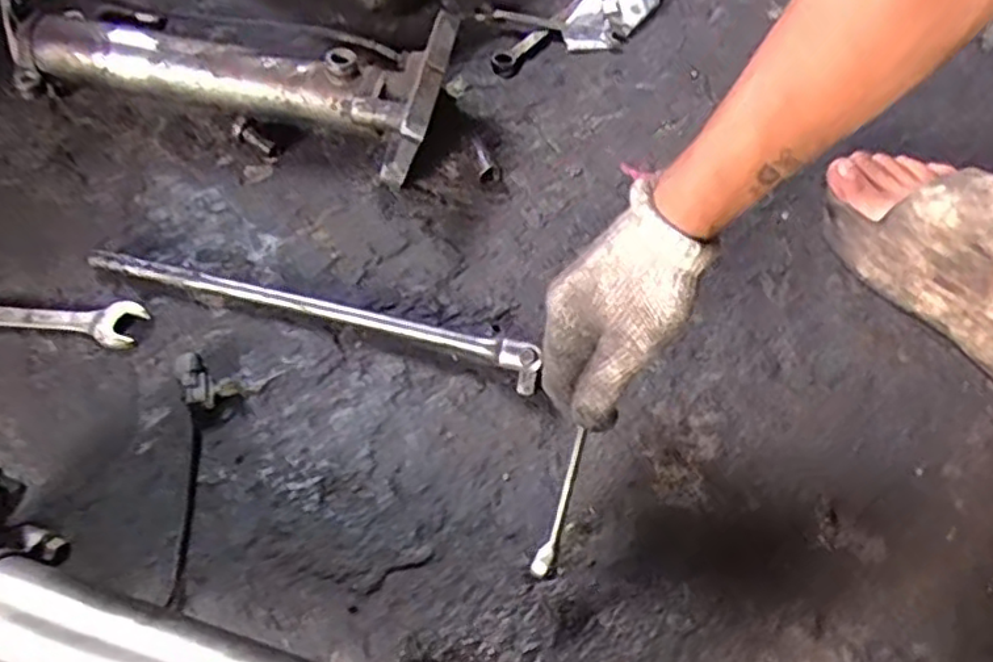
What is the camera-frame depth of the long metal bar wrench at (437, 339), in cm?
57.3
